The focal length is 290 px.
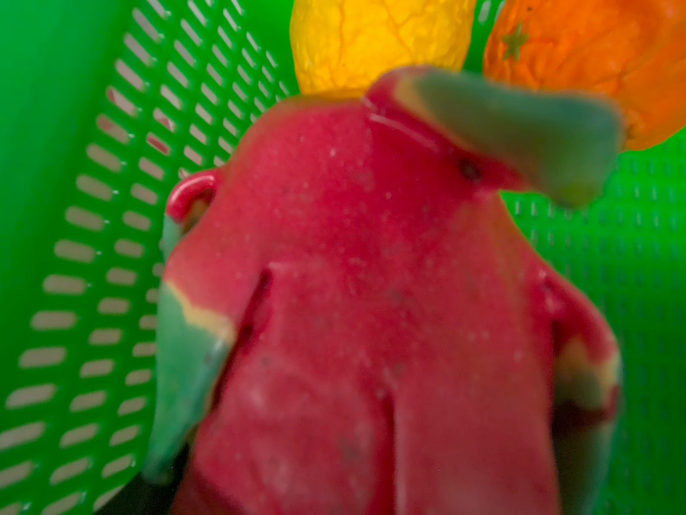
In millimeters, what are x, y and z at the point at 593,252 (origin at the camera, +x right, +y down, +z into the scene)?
(107, -2, 125)

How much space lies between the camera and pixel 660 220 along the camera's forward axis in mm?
125

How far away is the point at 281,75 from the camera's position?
0.13 meters

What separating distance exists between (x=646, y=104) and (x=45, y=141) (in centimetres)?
15.6

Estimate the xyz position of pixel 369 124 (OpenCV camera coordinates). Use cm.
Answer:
(0.6, -2.6, 6.1)

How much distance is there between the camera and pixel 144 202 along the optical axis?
3.09 inches

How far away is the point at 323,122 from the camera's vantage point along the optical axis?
0.06 meters

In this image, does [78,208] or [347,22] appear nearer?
[78,208]

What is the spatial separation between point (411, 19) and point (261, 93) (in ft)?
0.22

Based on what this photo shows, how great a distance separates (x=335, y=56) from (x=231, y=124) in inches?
1.77

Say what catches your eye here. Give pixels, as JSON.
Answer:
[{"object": "dragon fruit", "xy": [373, 290]}]

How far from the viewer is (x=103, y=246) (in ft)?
0.23

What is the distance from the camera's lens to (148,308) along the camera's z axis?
82mm

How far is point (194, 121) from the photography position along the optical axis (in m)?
0.09

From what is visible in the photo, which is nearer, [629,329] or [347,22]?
[347,22]

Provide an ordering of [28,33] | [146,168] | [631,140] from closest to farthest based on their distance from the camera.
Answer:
[28,33], [146,168], [631,140]

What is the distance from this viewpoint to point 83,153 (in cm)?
6.4

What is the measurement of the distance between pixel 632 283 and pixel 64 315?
192 millimetres
